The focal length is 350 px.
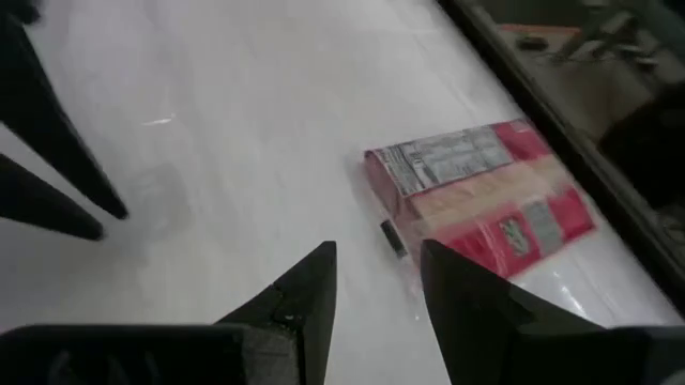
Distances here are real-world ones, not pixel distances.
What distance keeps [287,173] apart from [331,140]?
0.040m

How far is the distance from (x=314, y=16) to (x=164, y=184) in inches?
7.23

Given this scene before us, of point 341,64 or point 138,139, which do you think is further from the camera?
point 341,64

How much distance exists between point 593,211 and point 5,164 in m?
0.354

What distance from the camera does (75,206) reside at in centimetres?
12.2

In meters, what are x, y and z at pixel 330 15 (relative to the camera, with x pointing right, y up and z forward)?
(-0.010, 0.147, 0.282)

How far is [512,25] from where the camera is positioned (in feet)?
7.609

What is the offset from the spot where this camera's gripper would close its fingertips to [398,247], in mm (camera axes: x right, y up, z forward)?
(20, -10, 82)

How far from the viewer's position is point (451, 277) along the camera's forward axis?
0.082 meters

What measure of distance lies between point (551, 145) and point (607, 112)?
2462 millimetres

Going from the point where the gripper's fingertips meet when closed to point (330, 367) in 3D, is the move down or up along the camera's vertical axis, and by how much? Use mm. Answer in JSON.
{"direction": "down", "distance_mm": 59}

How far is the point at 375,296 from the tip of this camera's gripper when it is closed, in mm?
79

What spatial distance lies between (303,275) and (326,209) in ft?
0.385

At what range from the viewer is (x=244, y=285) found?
6.35 inches

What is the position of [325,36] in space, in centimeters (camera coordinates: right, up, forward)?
(-1.3, 12.3, 26.8)

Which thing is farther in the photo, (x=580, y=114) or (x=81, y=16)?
(x=580, y=114)

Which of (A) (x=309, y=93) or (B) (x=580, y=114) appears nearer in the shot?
(A) (x=309, y=93)

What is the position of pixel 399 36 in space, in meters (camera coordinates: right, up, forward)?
(0.050, 0.139, 0.303)

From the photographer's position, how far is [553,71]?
86.95 inches

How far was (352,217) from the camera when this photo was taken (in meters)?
0.199

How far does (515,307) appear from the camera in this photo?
0.063m

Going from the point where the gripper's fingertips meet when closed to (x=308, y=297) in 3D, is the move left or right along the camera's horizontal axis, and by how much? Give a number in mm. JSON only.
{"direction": "left", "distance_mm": 17}

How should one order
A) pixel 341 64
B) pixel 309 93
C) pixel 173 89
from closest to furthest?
pixel 173 89 → pixel 309 93 → pixel 341 64

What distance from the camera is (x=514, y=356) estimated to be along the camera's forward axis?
0.058 m

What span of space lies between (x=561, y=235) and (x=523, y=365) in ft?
0.720

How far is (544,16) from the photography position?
256.2 cm

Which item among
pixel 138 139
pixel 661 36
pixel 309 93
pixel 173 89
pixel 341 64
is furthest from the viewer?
pixel 661 36
